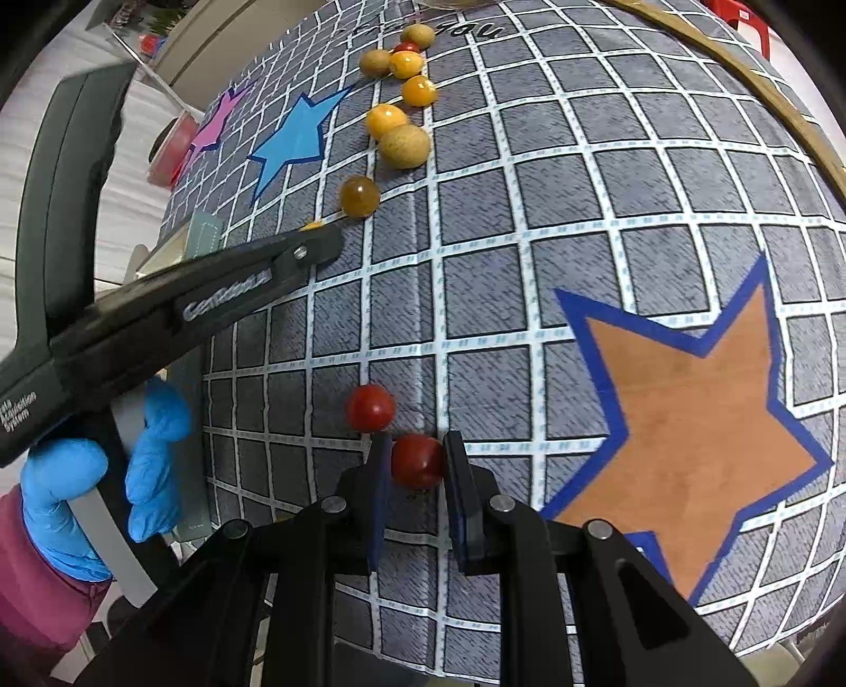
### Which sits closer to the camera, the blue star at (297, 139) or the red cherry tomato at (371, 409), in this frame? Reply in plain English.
The red cherry tomato, by the look of it.

